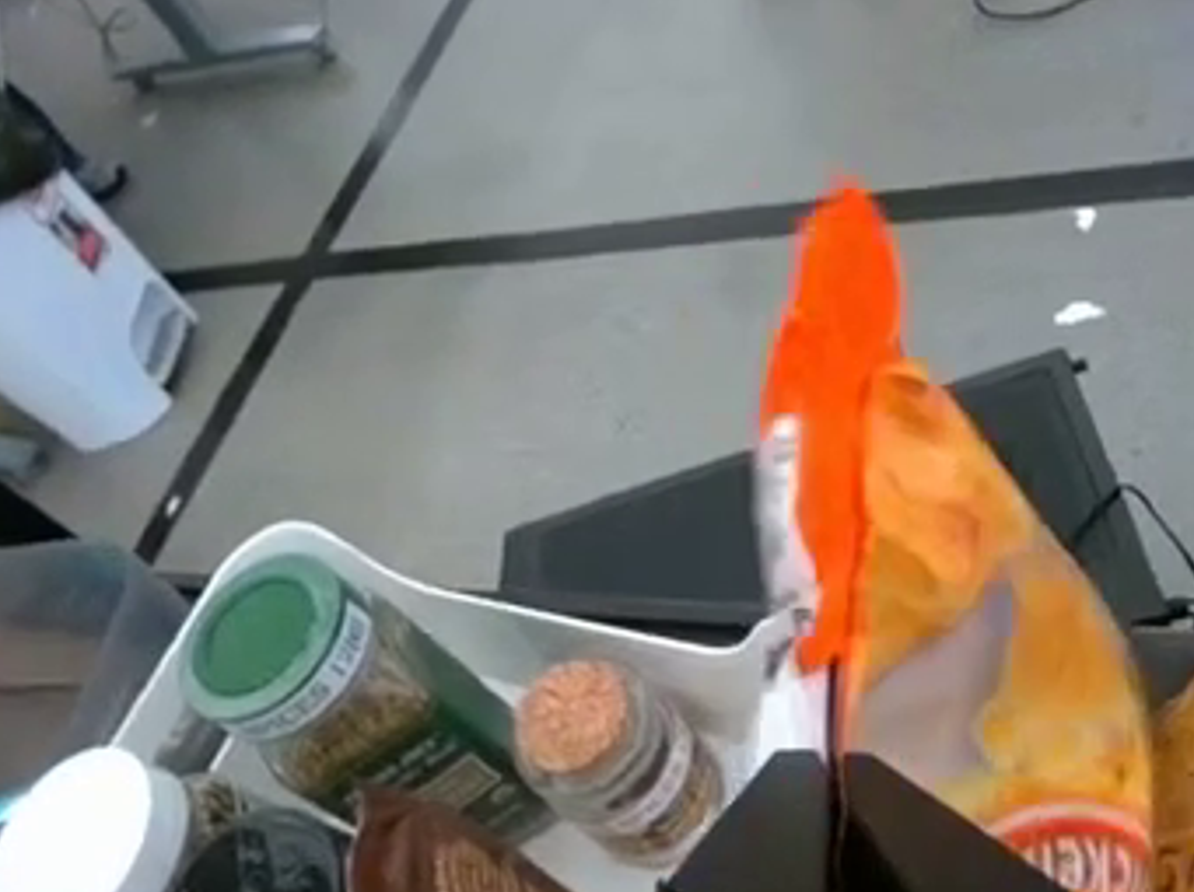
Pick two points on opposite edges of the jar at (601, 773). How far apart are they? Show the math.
Real size ≈ 3.8 cm
Edge pixels: (564, 818), (663, 701)
Size in pixels = √((663 − 564)² + (818 − 701)²) = 153 px
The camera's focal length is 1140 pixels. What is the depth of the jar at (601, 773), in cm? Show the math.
Distance = focal length × real size ÷ size in pixels = 1140 × 3.8 ÷ 153 = 28.3 cm
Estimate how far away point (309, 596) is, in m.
0.261
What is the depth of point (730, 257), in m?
1.766
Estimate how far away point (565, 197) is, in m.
2.005
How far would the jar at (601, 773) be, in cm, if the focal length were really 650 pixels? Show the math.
Distance = focal length × real size ÷ size in pixels = 650 × 3.8 ÷ 153 = 16.1 cm
